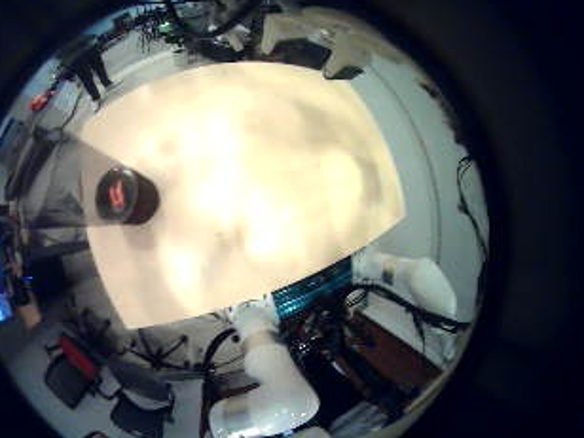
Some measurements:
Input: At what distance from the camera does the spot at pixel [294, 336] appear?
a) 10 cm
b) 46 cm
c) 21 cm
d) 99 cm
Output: b
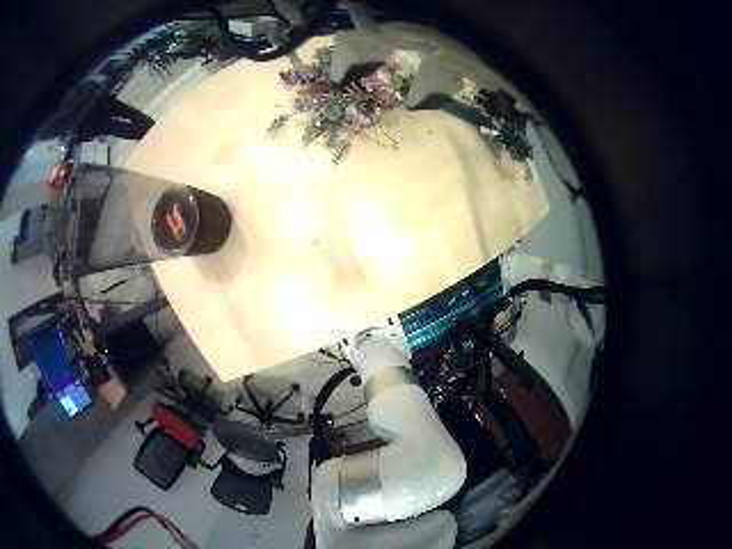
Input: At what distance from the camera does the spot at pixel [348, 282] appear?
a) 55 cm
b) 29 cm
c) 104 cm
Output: b
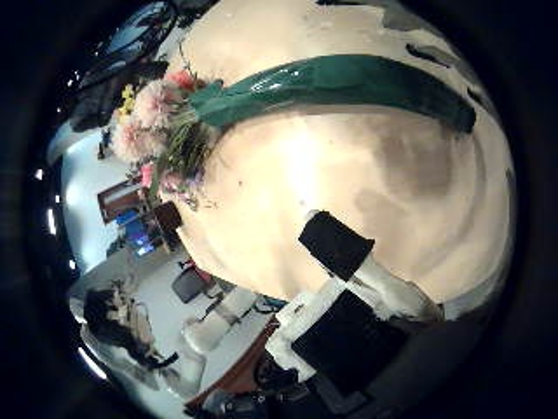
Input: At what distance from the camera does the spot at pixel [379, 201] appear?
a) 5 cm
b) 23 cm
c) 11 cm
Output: c
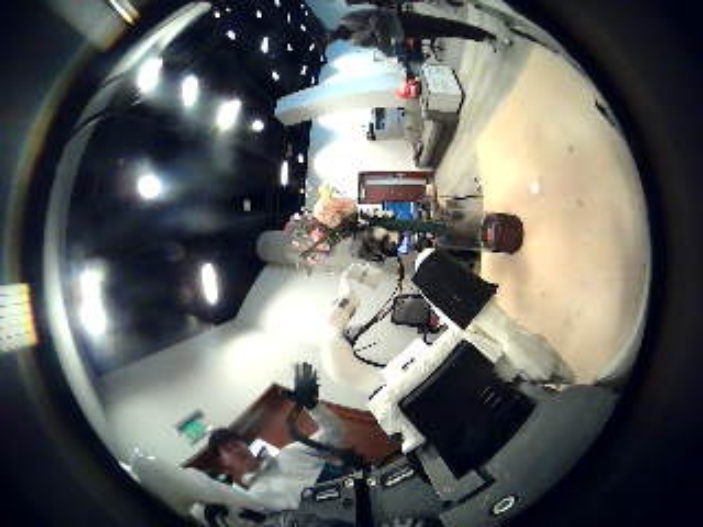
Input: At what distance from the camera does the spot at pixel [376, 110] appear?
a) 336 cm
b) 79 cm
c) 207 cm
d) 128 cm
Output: a
